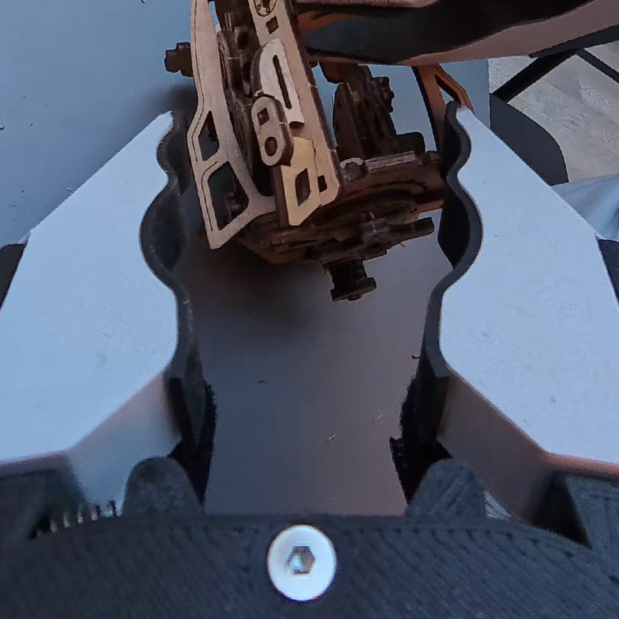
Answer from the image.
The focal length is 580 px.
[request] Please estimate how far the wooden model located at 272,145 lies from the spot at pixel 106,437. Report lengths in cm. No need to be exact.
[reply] ~6 centimeters
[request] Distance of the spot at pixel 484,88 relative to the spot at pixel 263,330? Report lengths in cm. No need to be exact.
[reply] ~18 centimeters
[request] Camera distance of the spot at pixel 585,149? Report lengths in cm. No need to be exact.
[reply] ~175 centimeters
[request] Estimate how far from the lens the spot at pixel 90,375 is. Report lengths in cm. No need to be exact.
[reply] ~8 centimeters
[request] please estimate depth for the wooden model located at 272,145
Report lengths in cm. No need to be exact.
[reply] ~11 centimeters
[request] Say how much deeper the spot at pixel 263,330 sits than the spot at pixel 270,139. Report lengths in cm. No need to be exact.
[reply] ~6 centimeters
